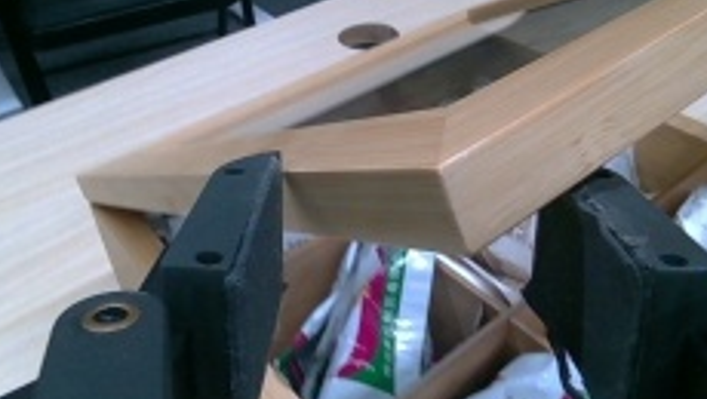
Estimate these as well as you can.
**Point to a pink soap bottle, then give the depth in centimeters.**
Pink soap bottle not found

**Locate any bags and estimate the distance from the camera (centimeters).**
(382, 326), 22.5 cm

